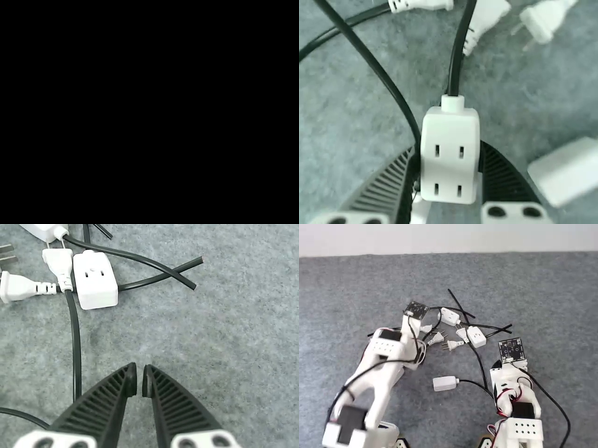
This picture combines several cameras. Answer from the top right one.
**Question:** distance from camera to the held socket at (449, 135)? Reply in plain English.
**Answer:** The estimated depth of the held socket at (449, 135) from the camera is 4.2 inches.

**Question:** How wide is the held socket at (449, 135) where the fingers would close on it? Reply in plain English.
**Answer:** The real-world width of the held socket at (449, 135) is close to 1.2 inches.

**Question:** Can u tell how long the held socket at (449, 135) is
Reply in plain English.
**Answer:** The physical length of the held socket at (449, 135) comes to roughly 2.2 inches.

